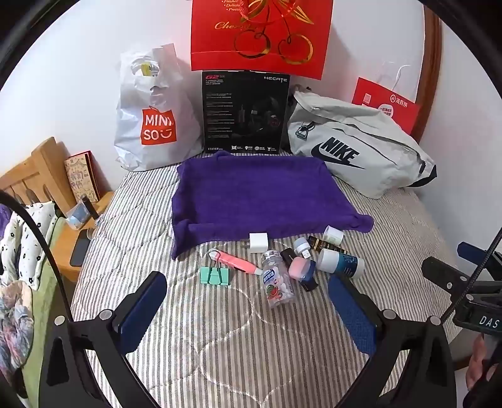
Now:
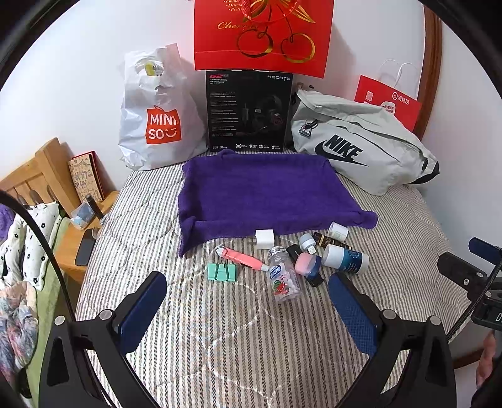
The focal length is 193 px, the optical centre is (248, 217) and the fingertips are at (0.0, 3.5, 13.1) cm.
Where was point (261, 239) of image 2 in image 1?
[254, 242]
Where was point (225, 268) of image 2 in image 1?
[217, 272]
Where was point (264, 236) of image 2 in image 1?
[258, 239]
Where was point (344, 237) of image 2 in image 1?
[339, 240]
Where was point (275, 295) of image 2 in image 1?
[268, 300]
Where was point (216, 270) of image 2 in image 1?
[209, 273]
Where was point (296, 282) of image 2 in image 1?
[289, 287]
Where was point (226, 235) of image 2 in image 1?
[220, 238]
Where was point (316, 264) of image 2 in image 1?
[310, 268]
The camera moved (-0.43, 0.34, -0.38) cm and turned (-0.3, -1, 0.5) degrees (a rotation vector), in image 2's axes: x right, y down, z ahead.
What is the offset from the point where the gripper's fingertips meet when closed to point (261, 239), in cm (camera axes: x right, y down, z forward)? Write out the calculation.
Same point in image 1: (254, 242)
Lens distortion: small
Without the rotation = (254, 242) rotated by (0.3, 1, -0.5) degrees = (258, 241)
Shift in x = 258 - 261 = -3 px, too small to triangulate
Depth by eye: about 30.3 cm
Right of the camera = (x - centre x) * depth / focal length = (261 - 248) * 30.3 / 193 = 2.0 cm
Down from the camera = (y - centre y) * depth / focal length = (239 - 217) * 30.3 / 193 = 3.5 cm
From the fingertips = (right, down, depth) - fingertips = (2.0, 3.5, 30.3) - (0.0, 3.5, 13.1) = (2.0, 0.0, 17.2) cm
Between the fingers? no
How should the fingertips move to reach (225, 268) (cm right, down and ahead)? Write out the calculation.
Same point in image 1: (217, 272)
Lens distortion: small
Without the rotation = (217, 272) rotated by (0.3, 1, -0.5) degrees = (221, 271)
Shift in x = 221 - 225 = -4 px, too small to triangulate
Depth by eye: about 27.9 cm
Right of the camera: about -3.5 cm
Down from the camera: about 7.5 cm
From the fingertips = (right, down, depth) - fingertips = (-3.5, 7.5, 27.9) - (0.0, 3.5, 13.1) = (-3.5, 4.0, 14.8) cm
Between the fingers? no
